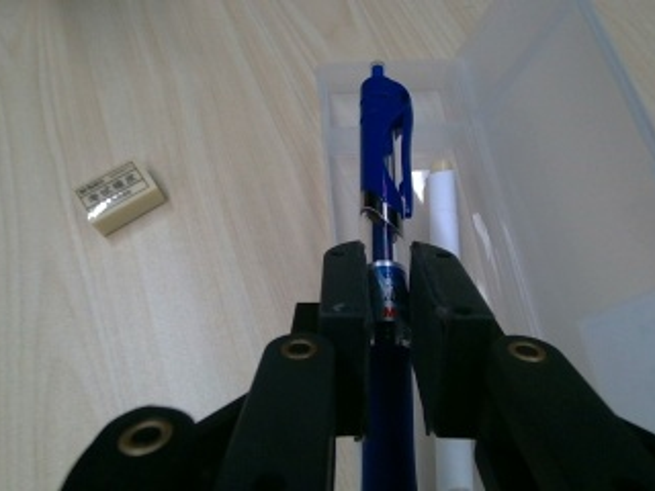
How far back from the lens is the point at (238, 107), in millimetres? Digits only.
239
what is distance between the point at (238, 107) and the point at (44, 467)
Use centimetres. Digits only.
18.1
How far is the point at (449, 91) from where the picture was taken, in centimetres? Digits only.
24.8
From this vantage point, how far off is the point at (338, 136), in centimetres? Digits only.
23.2
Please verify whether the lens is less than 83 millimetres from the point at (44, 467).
no
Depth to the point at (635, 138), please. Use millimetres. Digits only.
129
